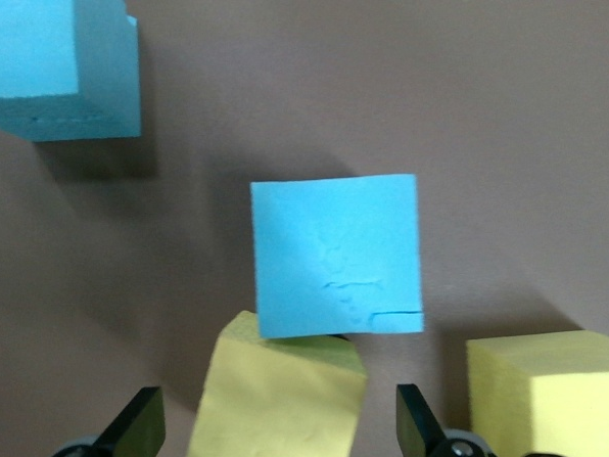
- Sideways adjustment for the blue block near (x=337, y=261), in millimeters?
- 22 millimeters to the right
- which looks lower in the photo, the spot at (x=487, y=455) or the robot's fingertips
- the spot at (x=487, y=455)
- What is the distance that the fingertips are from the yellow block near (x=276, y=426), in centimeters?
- 1.9 centimeters
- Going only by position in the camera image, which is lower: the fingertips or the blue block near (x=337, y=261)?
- the fingertips
